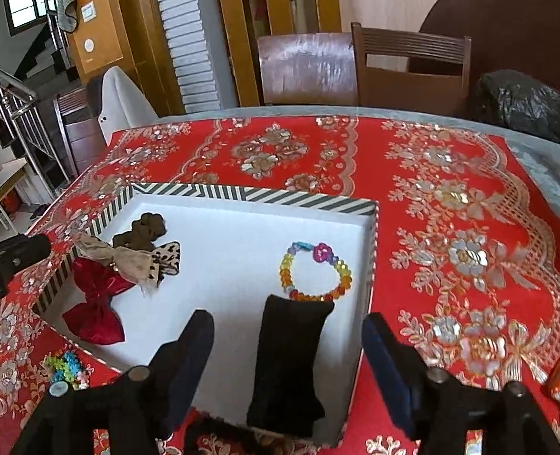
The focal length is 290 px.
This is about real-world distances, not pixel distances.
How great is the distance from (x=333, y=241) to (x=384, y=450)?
0.202 meters

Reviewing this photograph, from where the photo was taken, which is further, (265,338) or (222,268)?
(222,268)

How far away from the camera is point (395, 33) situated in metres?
0.685

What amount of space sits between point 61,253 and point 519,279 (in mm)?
588

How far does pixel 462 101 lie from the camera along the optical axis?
73.4cm

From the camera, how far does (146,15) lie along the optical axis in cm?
85.7

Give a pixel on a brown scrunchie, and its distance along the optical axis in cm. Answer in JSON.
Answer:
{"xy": [145, 232], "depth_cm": 31.5}

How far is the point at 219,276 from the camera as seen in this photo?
0.909 feet

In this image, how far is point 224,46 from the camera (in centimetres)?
107.5

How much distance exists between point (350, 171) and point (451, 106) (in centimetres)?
65.6

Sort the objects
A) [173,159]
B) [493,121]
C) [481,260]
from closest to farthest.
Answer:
[481,260] → [173,159] → [493,121]

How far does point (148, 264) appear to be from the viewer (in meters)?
0.262

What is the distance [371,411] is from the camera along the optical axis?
17.0 cm

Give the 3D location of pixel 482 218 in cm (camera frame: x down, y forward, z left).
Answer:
(-1.4, 29.2, -24.6)

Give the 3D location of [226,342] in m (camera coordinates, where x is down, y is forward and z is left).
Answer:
(0.095, 0.225, 0.045)

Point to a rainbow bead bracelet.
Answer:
(315, 273)

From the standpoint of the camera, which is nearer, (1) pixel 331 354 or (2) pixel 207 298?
(1) pixel 331 354

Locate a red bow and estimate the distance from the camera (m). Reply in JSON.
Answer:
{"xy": [97, 301], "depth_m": 0.246}

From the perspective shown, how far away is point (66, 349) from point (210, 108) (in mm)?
1140

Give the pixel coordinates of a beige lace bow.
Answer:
[135,261]

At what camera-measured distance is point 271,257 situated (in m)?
0.288
